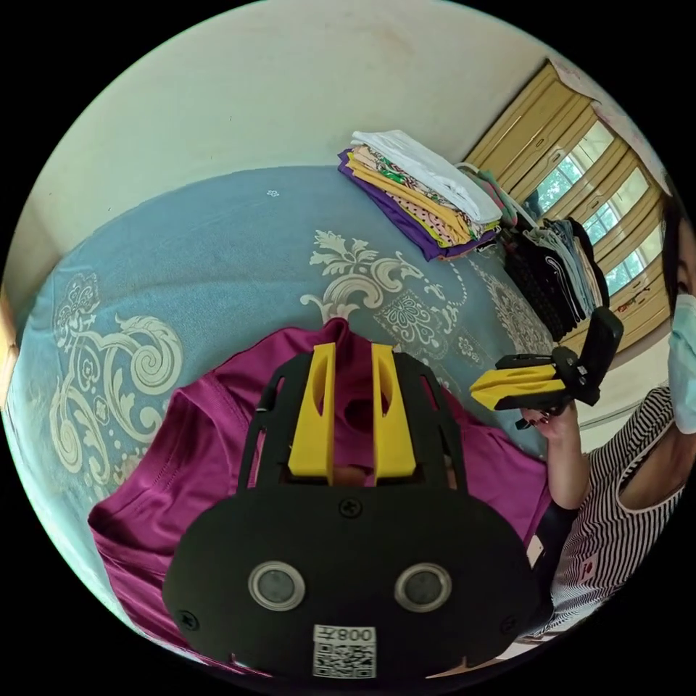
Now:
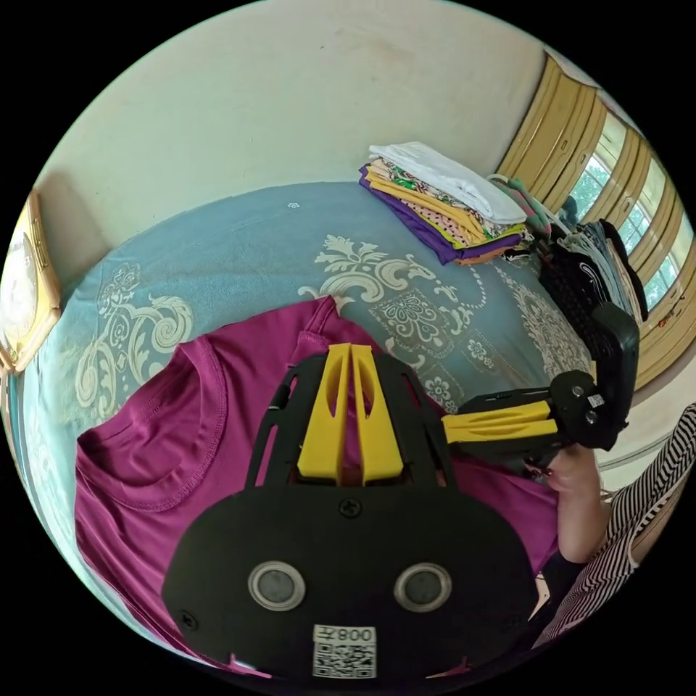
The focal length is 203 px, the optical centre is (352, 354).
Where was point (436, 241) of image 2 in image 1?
[421, 237]
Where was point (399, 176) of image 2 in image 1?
[386, 168]
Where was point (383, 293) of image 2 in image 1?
[383, 297]
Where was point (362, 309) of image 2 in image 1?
[367, 316]
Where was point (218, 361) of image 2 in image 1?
[235, 402]
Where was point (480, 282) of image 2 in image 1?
[460, 278]
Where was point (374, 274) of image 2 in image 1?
[371, 276]
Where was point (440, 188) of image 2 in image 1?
[429, 186]
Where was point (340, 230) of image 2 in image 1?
[328, 225]
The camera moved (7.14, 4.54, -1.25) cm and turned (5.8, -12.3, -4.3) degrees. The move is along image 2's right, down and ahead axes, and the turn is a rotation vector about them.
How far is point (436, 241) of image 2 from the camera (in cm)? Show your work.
Same point in image 1: (421, 237)
Lens distortion: too large to triangulate
Depth by eye ≈ 39.4 cm
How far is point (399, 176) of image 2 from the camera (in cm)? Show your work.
Same point in image 1: (386, 168)
Lens distortion: too large to triangulate
Depth by eye ≈ 36.7 cm
